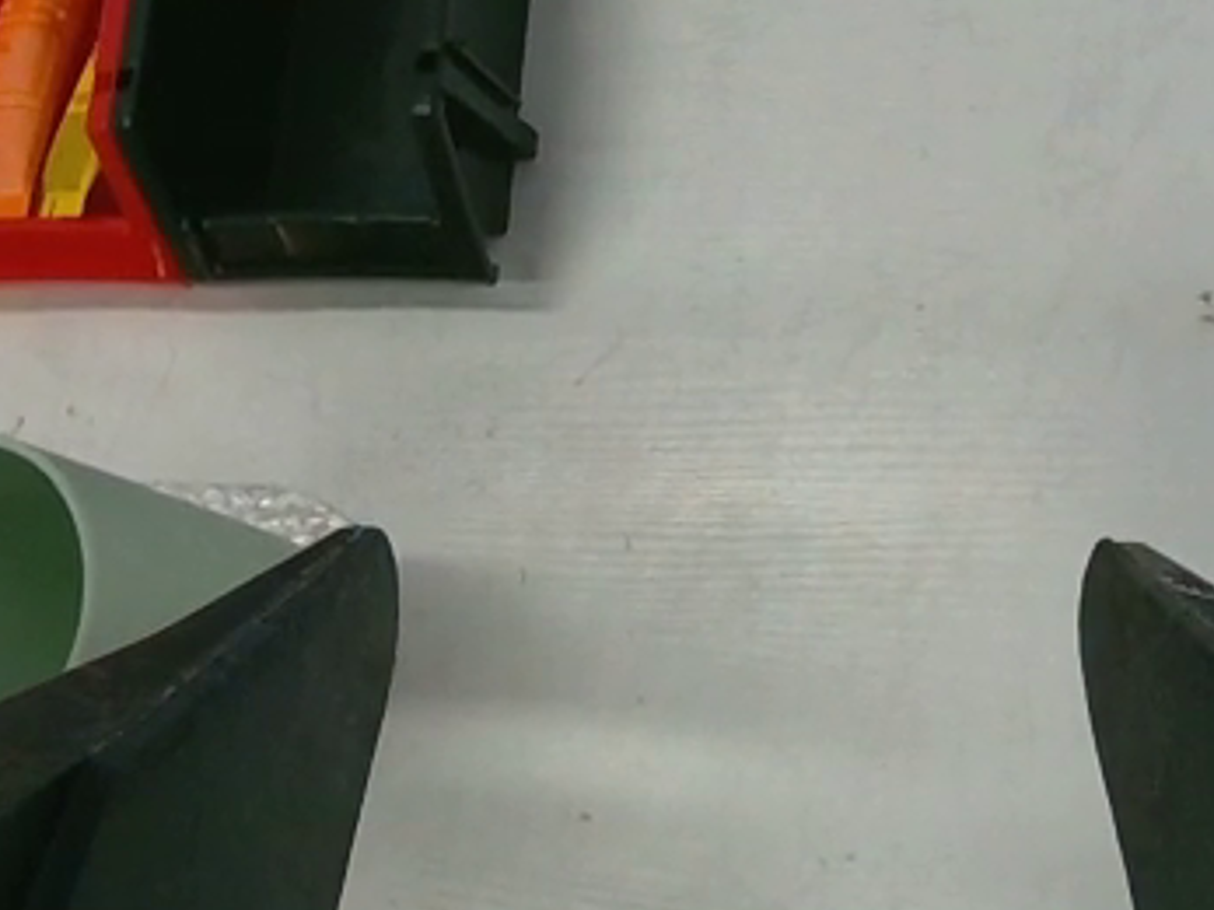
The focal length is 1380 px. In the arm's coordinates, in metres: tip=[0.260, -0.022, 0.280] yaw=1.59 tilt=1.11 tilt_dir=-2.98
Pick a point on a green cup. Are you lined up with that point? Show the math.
Green cup: at (1, 561)
Going straight down, the gripper lands at: (997, 658)
Gap right in the picture ≈ -0.270 m
Gap up in the picture ≈ 0.025 m
Picture right, in the arm's axes = (cos(yaw), sin(yaw)) = (cos(1.59), sin(1.59)) = (-0.019, 1.000)
Picture up, in the arm's axes = (-sin(yaw), cos(yaw)) = (-1.000, -0.019)
Move = gap right × picture right + gap up × picture up = -0.270 × (-0.019, 1.000) + 0.025 × (-1.000, -0.019) = (-0.020, -0.270) m
Goal = tip + move = (0.260, -0.022) + (-0.020, -0.270) = (0.240, -0.292) m
Distance to move = √((-0.020)² + (-0.270)²) = 0.271 m
Lined up (within 0.02 m)? 0.271 ≥ 0.02, so no
